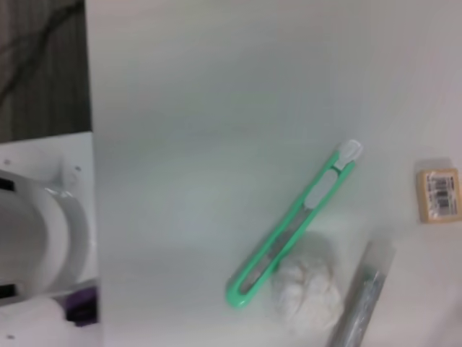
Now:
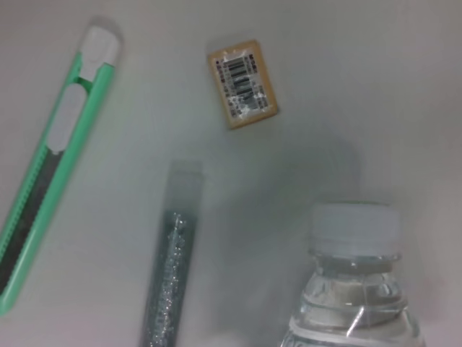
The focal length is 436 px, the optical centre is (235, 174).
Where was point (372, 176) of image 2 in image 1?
out of view
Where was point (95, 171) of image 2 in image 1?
[323, 227]
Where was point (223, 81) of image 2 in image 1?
[429, 190]
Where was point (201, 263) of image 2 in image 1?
[382, 310]
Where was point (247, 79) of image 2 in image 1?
[446, 193]
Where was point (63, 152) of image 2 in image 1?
[312, 209]
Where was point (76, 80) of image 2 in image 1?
[332, 167]
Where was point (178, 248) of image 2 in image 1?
[370, 293]
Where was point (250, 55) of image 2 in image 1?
[451, 177]
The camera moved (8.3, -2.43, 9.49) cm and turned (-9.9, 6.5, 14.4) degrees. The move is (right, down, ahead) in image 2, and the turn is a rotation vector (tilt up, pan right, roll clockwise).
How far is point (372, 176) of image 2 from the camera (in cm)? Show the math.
Same point in image 1: out of view, so can't triangulate
Estimated depth ≈ 18.8 cm
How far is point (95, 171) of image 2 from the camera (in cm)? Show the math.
Same point in image 1: (323, 227)
Lens distortion: small
Without the rotation = (323, 227) rotated by (9.9, -6.5, -14.4) degrees = (274, 135)
Disparity in x = 274 − 95 = 179 px
Pixels from centre = 274 − 235 = 39 px
Depth = (focal length × move right − pixels from centre × move ahead) ÷ disparity = (436 × 8.3 − 39 × 9.49) ÷ 179 = (3618.8 − 370.11) ÷ 179 = 3248.69 ÷ 179 = 18.1 cm
